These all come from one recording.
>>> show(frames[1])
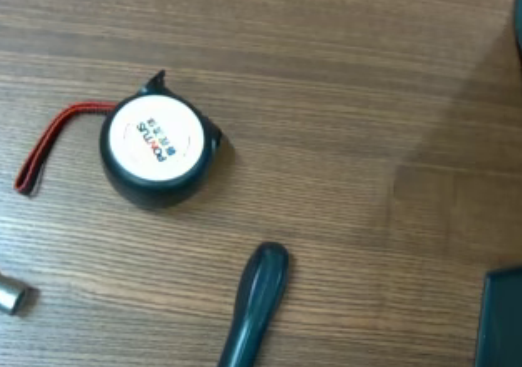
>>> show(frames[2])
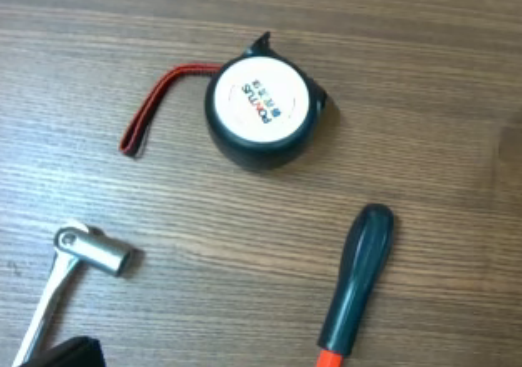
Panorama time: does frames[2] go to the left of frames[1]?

Yes.

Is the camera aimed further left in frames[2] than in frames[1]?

Yes.

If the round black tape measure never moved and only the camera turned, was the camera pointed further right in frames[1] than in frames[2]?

Yes.

